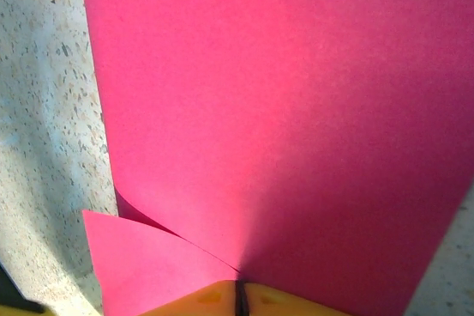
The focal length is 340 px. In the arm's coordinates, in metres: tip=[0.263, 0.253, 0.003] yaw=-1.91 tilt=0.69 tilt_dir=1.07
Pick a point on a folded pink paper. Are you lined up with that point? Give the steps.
Folded pink paper: at (306, 135)
Spot straight below the gripper: (245, 295)
Gap right in the picture ~ 0.017 m
Gap up in the picture ~ 0.048 m
Picture right, in the arm's axes = (cos(yaw), sin(yaw)) = (cos(-1.91), sin(-1.91)) = (-0.333, -0.943)
Picture up, in the arm's axes = (-sin(yaw), cos(yaw)) = (0.943, -0.333)
Move = gap right * picture right + gap up * picture up = 0.017 * (-0.333, -0.943) + 0.048 * (0.943, -0.333) = (0.040, -0.032) m
Target = tip + move = (0.263, 0.253) + (0.040, -0.032) = (0.303, 0.221) m
Distance to move = sqrt(0.040**2 + (-0.032)**2) = 0.051 m
Lined up (within 0.02 m)? 0.051 >= 0.02, so no
